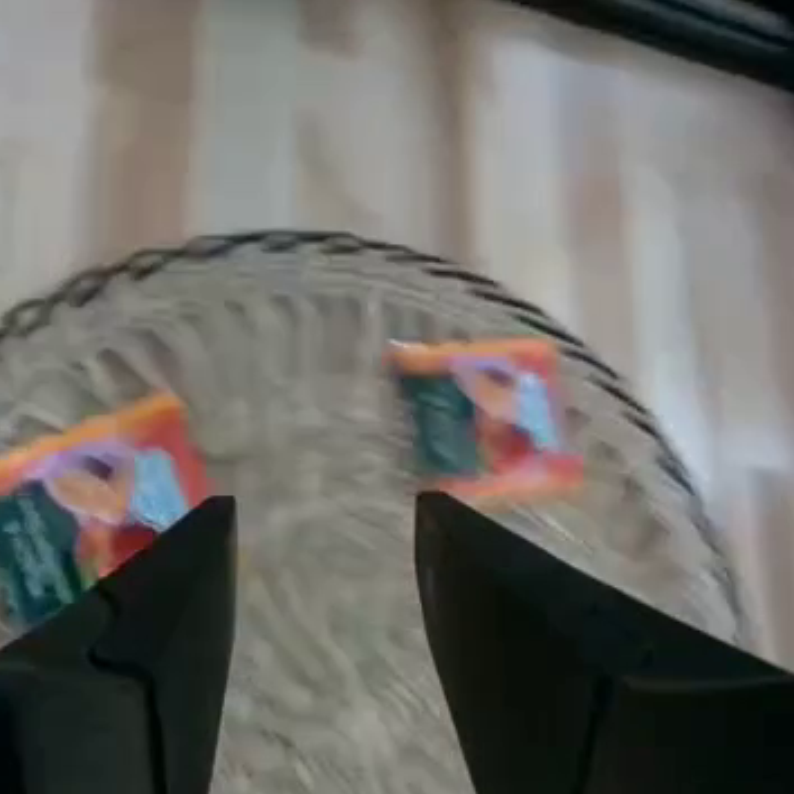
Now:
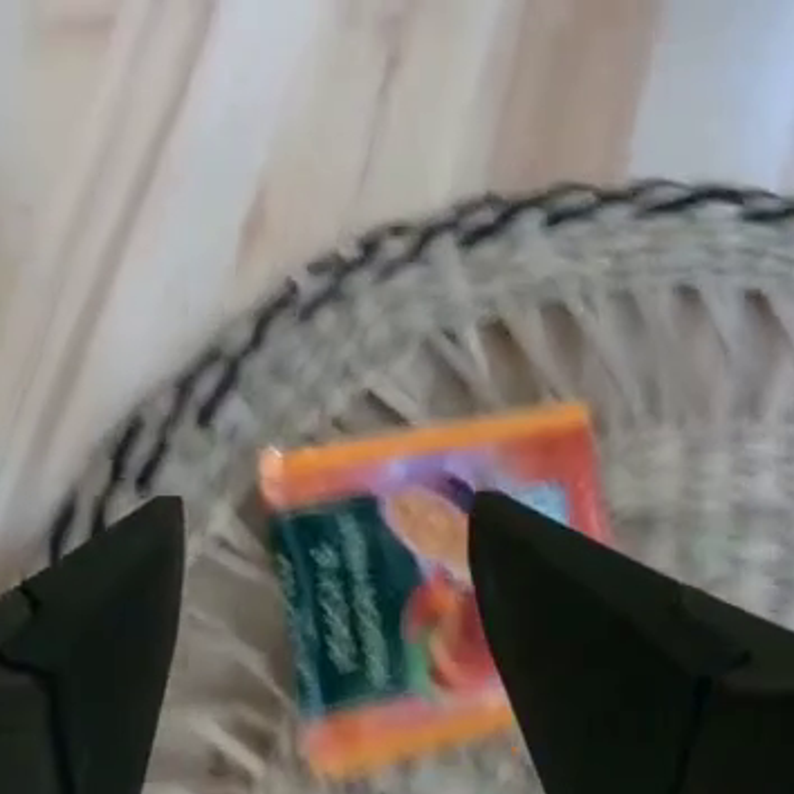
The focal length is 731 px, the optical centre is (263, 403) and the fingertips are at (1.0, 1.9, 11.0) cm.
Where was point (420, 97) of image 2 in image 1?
[32, 211]
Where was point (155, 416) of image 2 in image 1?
out of view
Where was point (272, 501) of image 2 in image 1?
out of view
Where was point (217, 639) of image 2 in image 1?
out of view
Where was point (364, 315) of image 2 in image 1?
[13, 366]
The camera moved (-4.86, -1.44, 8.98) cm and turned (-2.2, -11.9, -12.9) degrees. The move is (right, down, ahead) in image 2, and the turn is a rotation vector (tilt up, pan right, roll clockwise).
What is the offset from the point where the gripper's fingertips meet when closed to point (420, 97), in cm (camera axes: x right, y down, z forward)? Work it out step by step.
Match in image 1: (32, 211)
Lens distortion: small
Without the rotation = (32, 211) rotated by (2.2, 11.9, 12.9) degrees = (238, 159)
Shift in x = 238 - 420 = -182 px
Pixels from centre = 238 - 263 = -25 px
Depth = (focal length * move right - pixels from centre * move ahead) / shift = (731 * (-4.86) - (-25) * 8.98) / (-182) = (-3552.66 - (-224.5)) / (-182) = -3328.16 / (-182) = 18.3 cm
Right of the camera = (x - centre x) * depth / focal length = (420 - 263) * 18.3 / 731 = 3.9 cm
Down from the camera = (y - centre y) * depth / focal length = (97 - 403) * 18.3 / 731 = -7.7 cm
From the fingertips = (right, down, depth) - fingertips = (3.9, -7.7, 18.3) - (1.0, 1.9, 11.0) = (2.9, -9.6, 7.3) cm
Between the fingers? no
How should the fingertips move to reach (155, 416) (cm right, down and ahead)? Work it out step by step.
Match in image 1: out of view, so can't triangulate
Estimated depth: about 15.5 cm
Right of the camera = (x - centre x) * depth / focal length = (155 - 263) * 15.5 / 731 = -2.3 cm
Down from the camera = (y - centre y) * depth / focal length = (416 - 403) * 15.5 / 731 = 0.3 cm
From the fingertips = (right, down, depth) - fingertips = (-2.3, 0.3, 15.5) - (1.0, 1.9, 11.0) = (-3.3, -1.6, 4.5) cm
Between the fingers? no
